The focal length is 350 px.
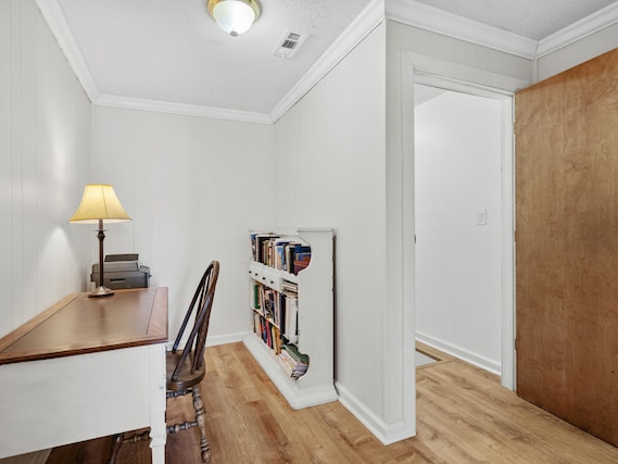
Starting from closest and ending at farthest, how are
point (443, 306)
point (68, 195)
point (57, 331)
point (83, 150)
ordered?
1. point (57, 331)
2. point (68, 195)
3. point (83, 150)
4. point (443, 306)

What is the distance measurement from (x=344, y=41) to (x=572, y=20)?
1261 millimetres

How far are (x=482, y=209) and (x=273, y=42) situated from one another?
196 cm

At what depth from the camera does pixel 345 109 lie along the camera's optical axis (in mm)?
2203

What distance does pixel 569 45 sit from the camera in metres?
2.14

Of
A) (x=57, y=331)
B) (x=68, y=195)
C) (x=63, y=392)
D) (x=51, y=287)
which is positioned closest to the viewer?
(x=63, y=392)

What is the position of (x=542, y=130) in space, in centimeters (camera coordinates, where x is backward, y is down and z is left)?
(-209, -58, -135)

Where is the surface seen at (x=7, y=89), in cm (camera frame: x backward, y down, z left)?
(-129, -54, 115)

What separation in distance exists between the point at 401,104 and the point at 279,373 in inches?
75.2

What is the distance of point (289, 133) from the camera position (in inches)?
123

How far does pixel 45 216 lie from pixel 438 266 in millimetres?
2945

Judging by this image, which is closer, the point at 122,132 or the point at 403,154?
the point at 403,154

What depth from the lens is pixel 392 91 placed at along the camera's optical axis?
6.03 feet

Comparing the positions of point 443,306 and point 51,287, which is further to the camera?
point 443,306

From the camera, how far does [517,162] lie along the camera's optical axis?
2.23 m

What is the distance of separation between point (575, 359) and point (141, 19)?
297cm

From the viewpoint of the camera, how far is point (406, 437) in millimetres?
1847

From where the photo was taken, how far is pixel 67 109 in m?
2.14

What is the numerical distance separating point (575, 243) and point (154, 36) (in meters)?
2.63

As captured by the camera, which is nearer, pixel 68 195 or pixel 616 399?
pixel 616 399

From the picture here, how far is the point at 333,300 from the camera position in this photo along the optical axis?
2.35 meters

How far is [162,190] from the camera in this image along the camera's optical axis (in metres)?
3.12

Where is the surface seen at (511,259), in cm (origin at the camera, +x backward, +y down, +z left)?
(-232, 17, -129)
